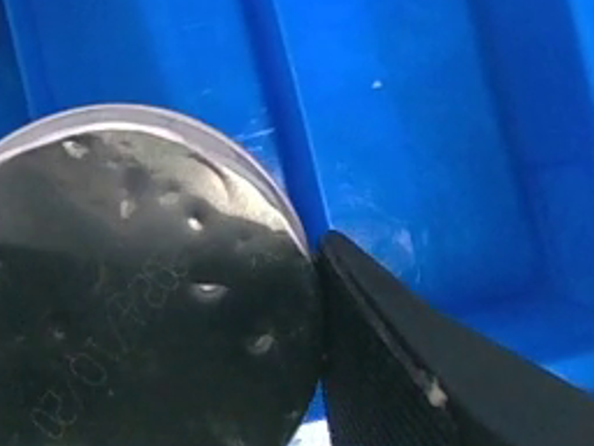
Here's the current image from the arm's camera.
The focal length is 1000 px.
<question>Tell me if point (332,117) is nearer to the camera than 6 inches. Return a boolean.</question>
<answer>False</answer>
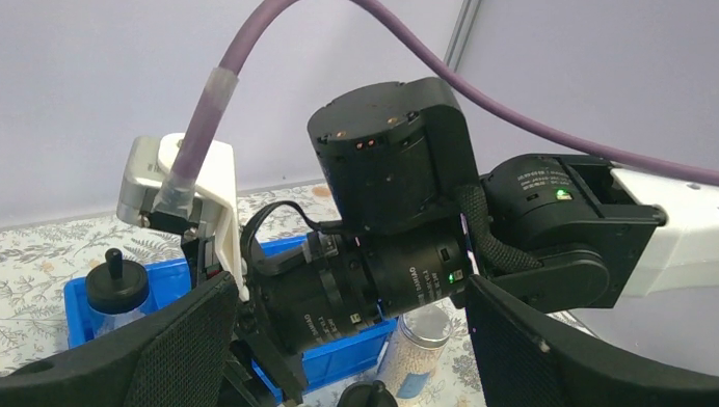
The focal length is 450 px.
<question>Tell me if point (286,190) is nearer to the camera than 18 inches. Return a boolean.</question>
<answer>False</answer>
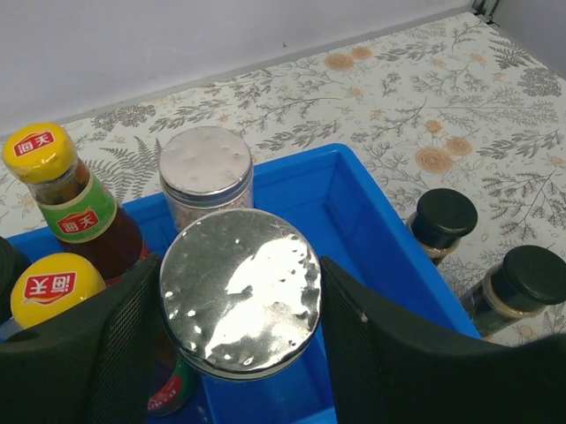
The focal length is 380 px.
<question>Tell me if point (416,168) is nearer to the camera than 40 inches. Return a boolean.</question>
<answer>True</answer>
